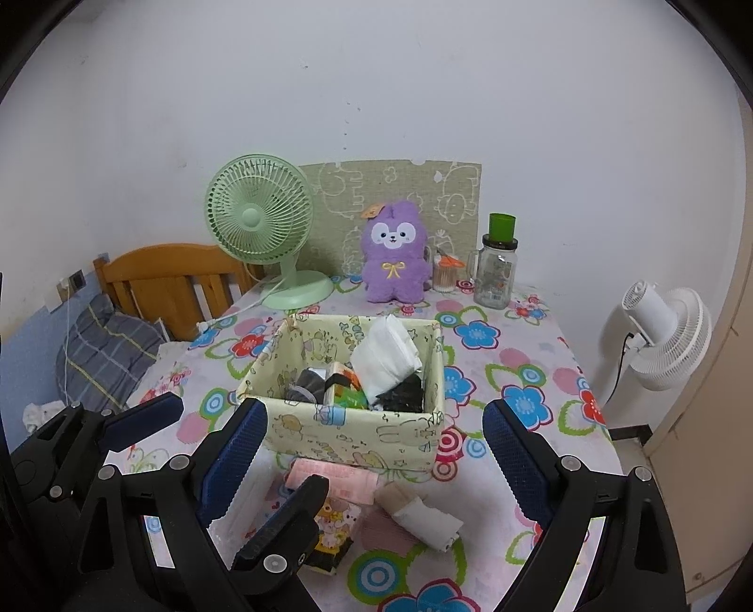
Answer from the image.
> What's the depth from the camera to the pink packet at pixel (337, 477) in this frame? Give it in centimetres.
Around 26.8 cm.
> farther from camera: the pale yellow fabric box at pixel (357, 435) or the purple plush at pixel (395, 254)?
The purple plush is the farther one.
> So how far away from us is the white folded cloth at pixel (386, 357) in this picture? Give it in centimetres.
It's 31.8 cm away.
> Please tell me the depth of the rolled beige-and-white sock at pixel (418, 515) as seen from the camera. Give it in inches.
I'd say 8.8 in.
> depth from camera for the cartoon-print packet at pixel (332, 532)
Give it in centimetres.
I'd say 20.6 cm.
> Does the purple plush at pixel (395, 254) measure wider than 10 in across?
No
